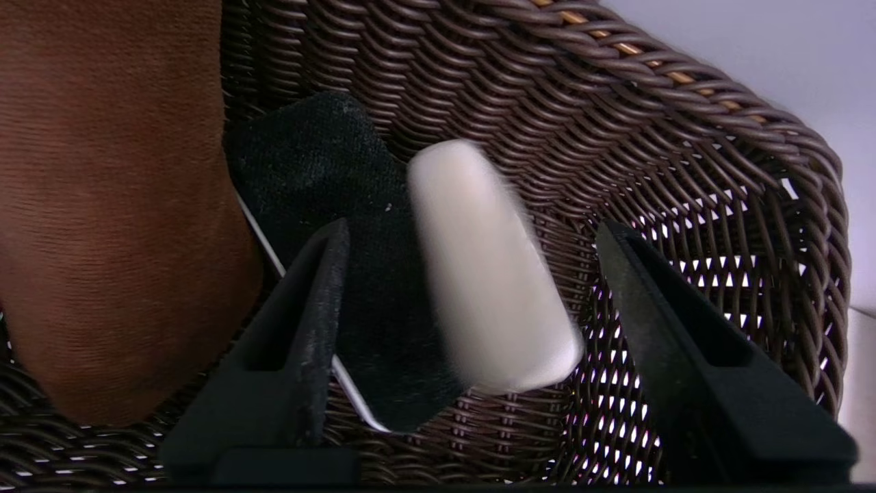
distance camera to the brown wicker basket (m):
0.16
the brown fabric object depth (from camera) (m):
0.10
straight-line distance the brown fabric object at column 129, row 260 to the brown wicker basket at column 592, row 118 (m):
0.15
